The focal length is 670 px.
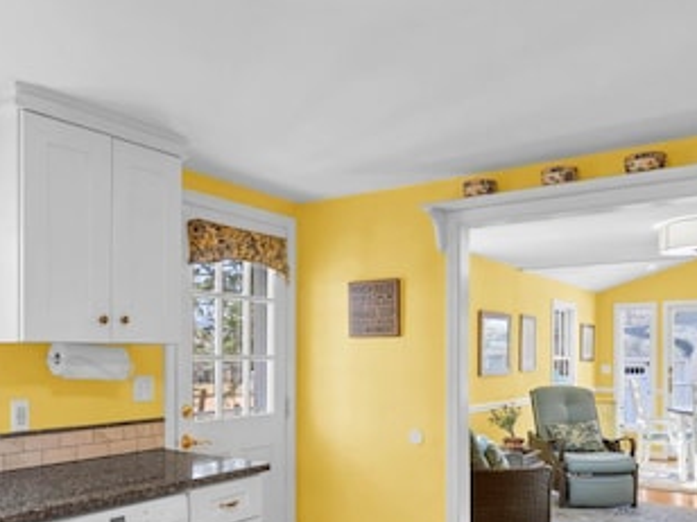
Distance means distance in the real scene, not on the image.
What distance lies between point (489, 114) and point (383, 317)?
1352mm

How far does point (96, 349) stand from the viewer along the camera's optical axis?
270cm

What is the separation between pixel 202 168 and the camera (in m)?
3.33

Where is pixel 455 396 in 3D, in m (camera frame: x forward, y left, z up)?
(3.41, -0.55, -0.71)

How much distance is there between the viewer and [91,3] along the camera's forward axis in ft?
5.99

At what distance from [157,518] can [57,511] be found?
40 centimetres

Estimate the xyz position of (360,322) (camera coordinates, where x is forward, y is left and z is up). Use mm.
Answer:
(3725, -63, -352)

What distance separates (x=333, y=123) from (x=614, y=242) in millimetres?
3959

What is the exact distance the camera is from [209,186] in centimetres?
349

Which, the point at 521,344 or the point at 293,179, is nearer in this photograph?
the point at 293,179

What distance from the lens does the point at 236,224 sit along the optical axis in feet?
11.9

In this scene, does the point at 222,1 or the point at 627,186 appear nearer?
the point at 222,1

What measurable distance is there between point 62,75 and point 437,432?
236 cm

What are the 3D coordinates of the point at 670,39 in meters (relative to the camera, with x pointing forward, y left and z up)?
(2.10, -0.93, 0.63)

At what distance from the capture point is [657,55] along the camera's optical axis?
2200 millimetres

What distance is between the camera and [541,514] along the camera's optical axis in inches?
173

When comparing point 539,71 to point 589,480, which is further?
point 589,480

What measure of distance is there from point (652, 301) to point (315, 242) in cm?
680

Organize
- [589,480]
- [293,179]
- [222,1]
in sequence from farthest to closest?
[589,480] → [293,179] → [222,1]

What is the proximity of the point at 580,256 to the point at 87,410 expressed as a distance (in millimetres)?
5149

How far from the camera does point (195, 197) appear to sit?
3.37 m

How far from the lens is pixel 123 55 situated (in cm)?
213

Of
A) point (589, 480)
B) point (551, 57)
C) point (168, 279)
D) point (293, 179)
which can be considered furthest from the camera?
point (589, 480)
